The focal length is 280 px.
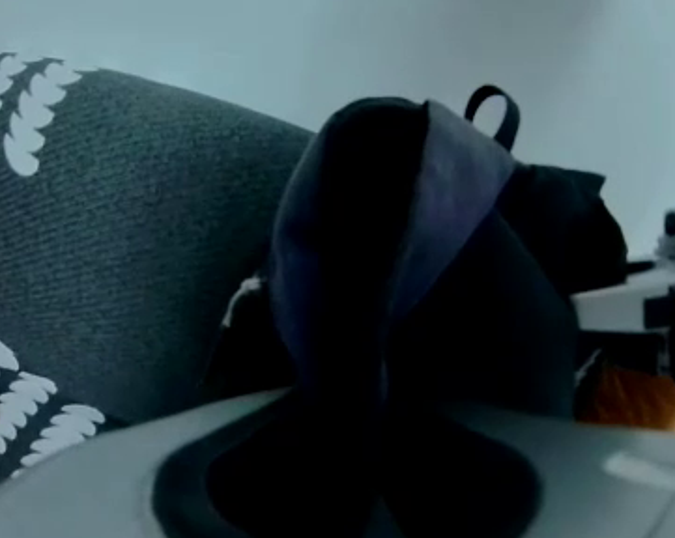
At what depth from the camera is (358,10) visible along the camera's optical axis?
45.1cm

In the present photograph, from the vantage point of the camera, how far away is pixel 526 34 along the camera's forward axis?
1.558 feet

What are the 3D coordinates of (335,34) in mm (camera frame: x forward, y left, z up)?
(468, 0, 479)

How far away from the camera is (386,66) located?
1.643 ft

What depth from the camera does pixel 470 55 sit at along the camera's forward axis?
1.632 ft

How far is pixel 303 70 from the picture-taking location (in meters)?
0.493

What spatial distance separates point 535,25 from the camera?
1.520 feet

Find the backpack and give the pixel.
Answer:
(412, 240)

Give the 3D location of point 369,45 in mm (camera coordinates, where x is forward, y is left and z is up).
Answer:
(482, -70, 460)

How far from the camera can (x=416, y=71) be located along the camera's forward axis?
0.509 meters

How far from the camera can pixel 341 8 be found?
0.448 m
